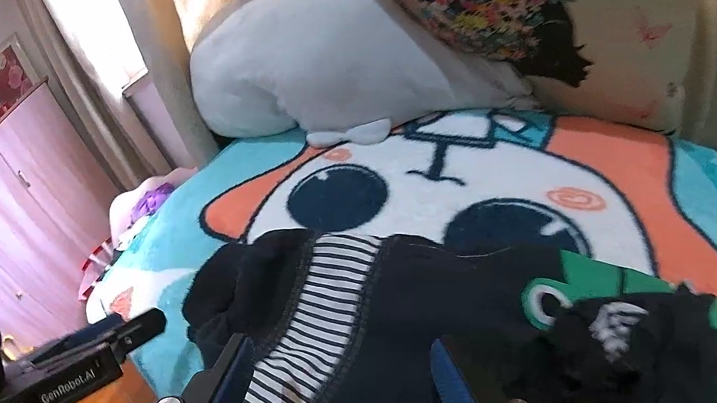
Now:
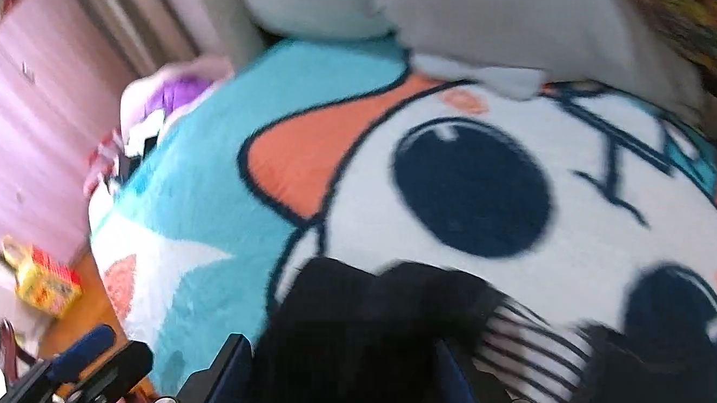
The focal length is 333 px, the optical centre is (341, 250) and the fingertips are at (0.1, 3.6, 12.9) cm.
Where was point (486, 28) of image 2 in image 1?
[342, 103]
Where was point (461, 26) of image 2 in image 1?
[328, 106]
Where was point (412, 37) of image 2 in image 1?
[304, 122]
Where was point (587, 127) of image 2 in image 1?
[421, 142]
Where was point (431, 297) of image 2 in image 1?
[283, 243]
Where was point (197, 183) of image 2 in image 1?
[174, 236]
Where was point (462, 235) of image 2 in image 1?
[324, 225]
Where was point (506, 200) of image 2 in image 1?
[355, 201]
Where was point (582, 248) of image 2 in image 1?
[407, 211]
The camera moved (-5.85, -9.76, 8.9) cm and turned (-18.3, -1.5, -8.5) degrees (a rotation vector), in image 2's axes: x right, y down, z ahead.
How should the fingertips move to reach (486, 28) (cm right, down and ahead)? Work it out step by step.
In image 1: (342, 103)
Lens distortion: too large to triangulate
Estimated depth: about 17.1 cm
Right of the camera: about 9.8 cm
Down from the camera: about -14.9 cm
Offset = (right, down, depth) - fingertips = (9.8, -14.9, 17.1) - (0.1, 3.6, 12.9) = (9.7, -18.5, 4.2) cm
Between the fingers? no
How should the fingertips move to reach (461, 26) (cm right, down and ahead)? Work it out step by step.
In image 1: (328, 106)
Lens distortion: too large to triangulate
Estimated depth: about 18.1 cm
Right of the camera: about 8.3 cm
Down from the camera: about -15.5 cm
Offset = (right, down, depth) - fingertips = (8.3, -15.5, 18.1) - (0.1, 3.6, 12.9) = (8.2, -19.1, 5.2) cm
Between the fingers? no
